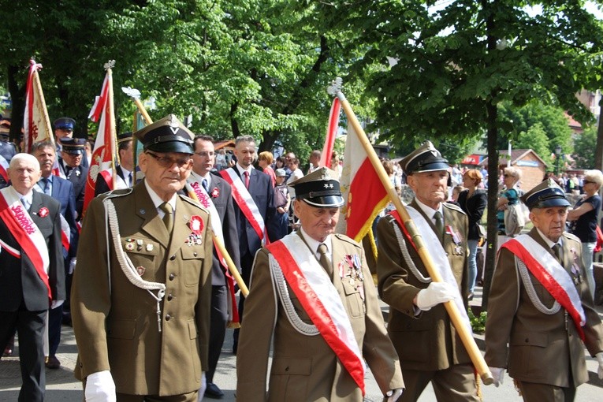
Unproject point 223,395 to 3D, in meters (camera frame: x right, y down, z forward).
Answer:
(-0.69, 1.72, 6.48)

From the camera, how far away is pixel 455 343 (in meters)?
4.65

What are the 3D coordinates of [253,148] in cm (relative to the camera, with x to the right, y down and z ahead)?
(-50, -54, 755)

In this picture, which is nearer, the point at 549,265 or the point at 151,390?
the point at 151,390

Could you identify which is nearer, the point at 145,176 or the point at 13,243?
the point at 145,176

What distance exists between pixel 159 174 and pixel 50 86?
1967cm

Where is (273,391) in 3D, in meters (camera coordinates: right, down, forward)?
(-0.14, 0.95, 3.65)

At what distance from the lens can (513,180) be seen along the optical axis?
10.8 metres

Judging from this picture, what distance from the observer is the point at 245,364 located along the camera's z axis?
11.8 feet

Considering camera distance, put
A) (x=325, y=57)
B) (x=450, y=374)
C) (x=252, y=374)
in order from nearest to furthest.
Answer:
(x=252, y=374), (x=450, y=374), (x=325, y=57)

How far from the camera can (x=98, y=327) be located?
3.57 metres

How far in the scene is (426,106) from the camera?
7.86m

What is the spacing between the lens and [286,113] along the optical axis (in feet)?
87.1

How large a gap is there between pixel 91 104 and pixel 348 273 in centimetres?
1737

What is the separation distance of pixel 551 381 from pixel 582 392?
2893 millimetres

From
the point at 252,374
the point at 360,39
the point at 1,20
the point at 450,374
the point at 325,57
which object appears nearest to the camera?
the point at 252,374

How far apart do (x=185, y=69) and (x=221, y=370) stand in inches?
554

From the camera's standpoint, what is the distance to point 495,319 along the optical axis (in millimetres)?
4770

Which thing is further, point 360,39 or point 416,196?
point 360,39

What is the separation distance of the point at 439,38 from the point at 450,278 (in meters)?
3.88

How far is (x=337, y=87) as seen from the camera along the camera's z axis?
5234 millimetres

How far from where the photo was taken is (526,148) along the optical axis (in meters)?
79.8

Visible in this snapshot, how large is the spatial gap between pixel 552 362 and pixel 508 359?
0.30 metres
